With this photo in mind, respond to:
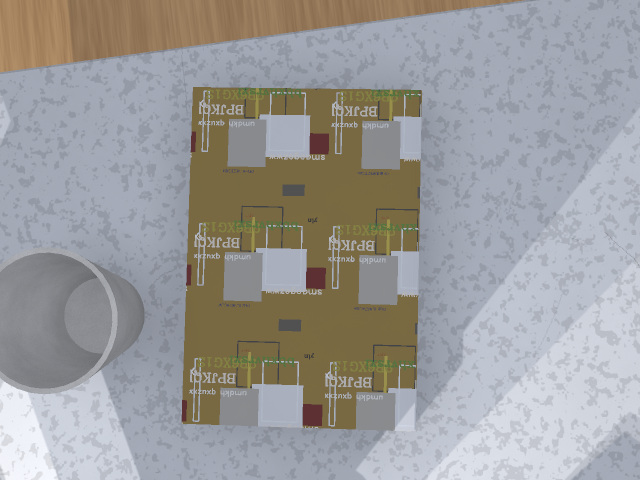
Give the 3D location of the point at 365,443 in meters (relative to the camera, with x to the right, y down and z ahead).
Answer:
(0.030, 0.133, 0.567)

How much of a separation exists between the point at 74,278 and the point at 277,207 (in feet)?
0.459

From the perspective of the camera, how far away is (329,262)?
54.9 cm

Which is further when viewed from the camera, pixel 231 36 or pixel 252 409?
pixel 231 36

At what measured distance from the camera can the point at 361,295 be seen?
21.52 inches

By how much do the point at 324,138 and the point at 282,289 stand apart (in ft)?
0.329

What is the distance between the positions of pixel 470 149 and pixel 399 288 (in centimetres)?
10.8

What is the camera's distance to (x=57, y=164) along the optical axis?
0.589m

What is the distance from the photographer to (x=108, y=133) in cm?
58.8

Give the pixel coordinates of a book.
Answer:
(303,258)

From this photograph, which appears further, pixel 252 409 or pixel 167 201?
pixel 167 201

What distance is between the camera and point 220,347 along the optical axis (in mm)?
549

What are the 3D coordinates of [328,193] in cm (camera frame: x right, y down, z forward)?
(0.5, -3.0, 55.2)

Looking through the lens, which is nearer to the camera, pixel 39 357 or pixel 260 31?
pixel 39 357

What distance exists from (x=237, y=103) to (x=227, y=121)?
1.3 centimetres

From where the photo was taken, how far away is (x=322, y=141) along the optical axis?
0.554m

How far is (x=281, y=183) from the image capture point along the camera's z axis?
0.554 meters

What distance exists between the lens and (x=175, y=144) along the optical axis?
1.921ft
